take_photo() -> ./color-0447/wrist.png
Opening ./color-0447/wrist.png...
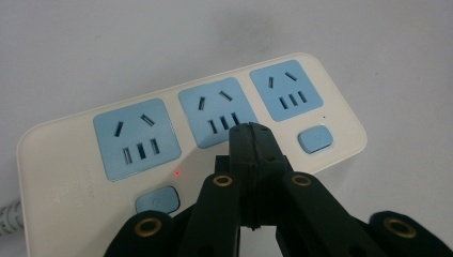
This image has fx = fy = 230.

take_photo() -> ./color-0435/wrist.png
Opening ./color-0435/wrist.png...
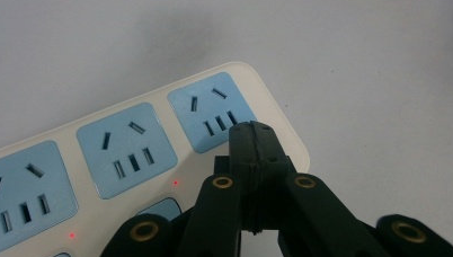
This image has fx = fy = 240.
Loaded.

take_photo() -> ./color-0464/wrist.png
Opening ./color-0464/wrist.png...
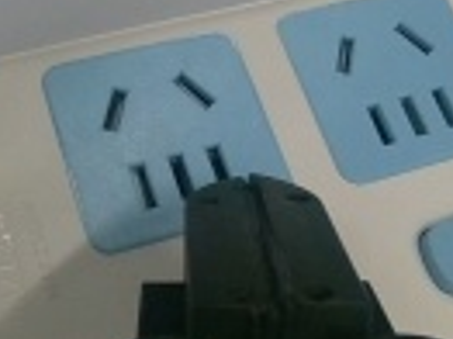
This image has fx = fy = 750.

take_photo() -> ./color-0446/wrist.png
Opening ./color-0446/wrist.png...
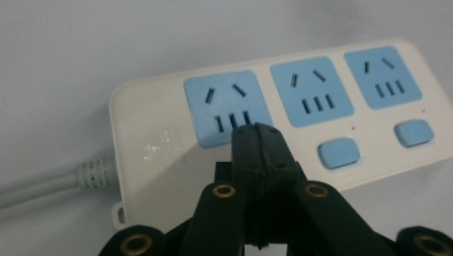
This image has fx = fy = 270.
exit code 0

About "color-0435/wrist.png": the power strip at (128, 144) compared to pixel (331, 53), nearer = the power strip at (128, 144)
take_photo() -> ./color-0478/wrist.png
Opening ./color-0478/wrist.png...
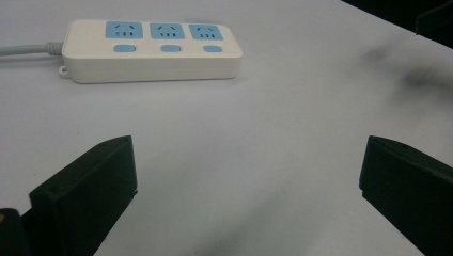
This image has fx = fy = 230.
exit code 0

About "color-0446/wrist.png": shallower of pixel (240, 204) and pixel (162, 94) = pixel (240, 204)
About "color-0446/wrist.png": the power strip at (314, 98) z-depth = 12.8 centimeters
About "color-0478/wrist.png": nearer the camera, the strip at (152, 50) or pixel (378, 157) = pixel (378, 157)
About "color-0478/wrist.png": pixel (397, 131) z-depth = 24.9 centimeters
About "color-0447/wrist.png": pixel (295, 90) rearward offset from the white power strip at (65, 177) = 3.3 centimeters
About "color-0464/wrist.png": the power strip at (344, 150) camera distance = 12.6 centimeters
